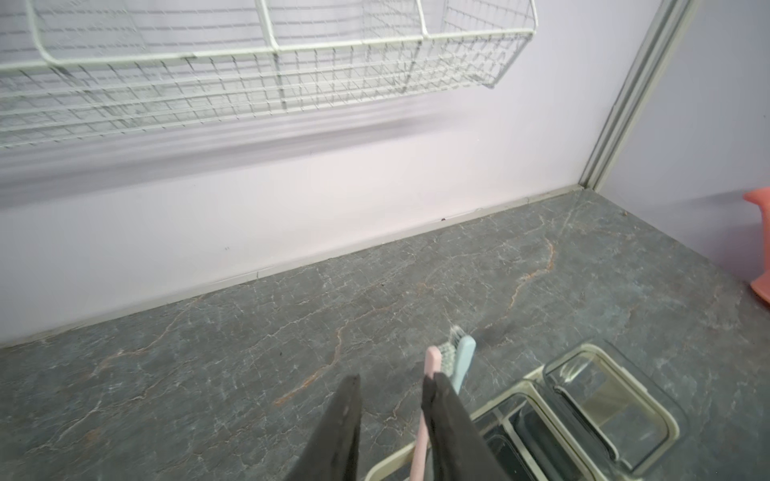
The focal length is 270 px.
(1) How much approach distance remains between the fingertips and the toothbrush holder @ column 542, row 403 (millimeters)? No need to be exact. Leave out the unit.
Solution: 71
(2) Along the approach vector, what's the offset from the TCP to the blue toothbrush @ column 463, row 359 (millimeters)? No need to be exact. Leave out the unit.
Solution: 52
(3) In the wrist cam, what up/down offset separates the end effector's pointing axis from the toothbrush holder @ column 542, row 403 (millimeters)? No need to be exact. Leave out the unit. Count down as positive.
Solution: 117
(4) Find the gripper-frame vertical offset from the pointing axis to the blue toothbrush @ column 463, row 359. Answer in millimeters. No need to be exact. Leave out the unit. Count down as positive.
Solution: 48
